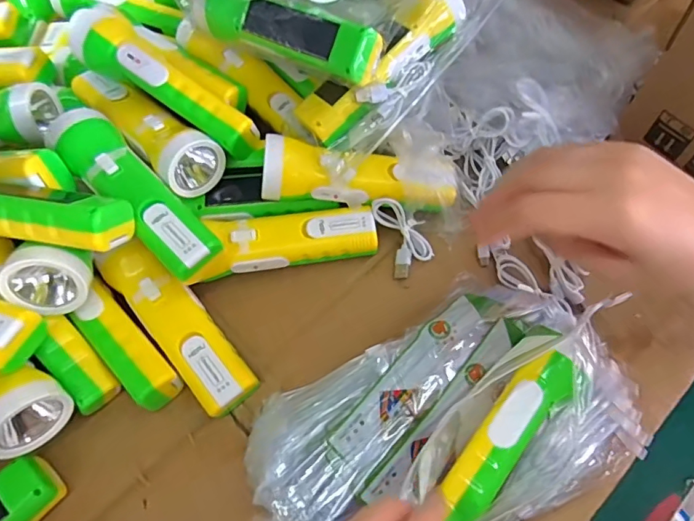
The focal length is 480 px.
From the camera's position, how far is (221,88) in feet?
1.442

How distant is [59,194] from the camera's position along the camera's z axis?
385 mm

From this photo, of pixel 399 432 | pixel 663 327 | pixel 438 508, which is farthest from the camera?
pixel 663 327

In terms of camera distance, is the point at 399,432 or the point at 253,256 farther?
the point at 253,256

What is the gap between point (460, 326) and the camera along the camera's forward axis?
1.190 feet

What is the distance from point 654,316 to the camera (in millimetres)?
379

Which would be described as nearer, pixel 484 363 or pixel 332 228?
pixel 484 363

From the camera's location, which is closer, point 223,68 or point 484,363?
point 484,363

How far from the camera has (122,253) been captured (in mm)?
410

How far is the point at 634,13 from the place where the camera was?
23.23 inches

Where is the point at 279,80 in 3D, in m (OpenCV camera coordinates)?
(-0.064, -0.173, 0.468)

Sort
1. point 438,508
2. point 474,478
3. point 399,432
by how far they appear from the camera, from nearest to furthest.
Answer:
point 438,508 → point 474,478 → point 399,432

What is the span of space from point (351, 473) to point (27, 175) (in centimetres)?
31.8

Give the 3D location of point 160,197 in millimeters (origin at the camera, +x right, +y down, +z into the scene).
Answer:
(-142, -48, 379)

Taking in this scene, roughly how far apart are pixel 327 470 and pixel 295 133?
29.4cm

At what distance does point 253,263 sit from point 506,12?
0.344 m

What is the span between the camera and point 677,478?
0.344m

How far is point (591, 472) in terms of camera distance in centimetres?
34.3

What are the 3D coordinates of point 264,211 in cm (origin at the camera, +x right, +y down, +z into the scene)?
(-7.2, -4.4, 43.4)

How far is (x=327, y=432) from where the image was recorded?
34.7 centimetres

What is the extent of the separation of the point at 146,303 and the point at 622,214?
341 millimetres

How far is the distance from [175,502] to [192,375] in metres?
0.092

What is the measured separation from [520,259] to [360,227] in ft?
0.460
